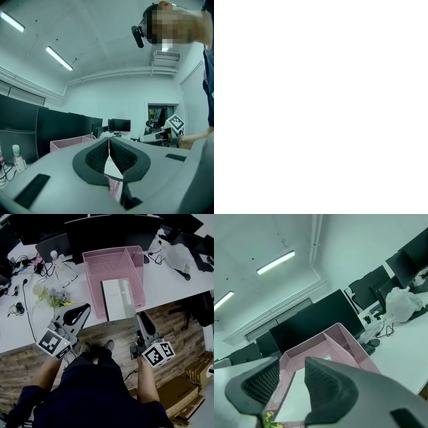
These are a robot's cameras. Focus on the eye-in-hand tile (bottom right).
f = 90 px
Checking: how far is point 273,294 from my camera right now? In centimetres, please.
Approx. 294.0 cm.
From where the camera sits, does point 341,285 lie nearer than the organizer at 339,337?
No.
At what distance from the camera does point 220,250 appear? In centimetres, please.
Approx. 78.1 cm.
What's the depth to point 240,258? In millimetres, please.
Approx. 1341 mm.
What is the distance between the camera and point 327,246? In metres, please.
Approx. 2.224 m.
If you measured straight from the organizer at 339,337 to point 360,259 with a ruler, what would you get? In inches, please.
Approx. 81.8 in.
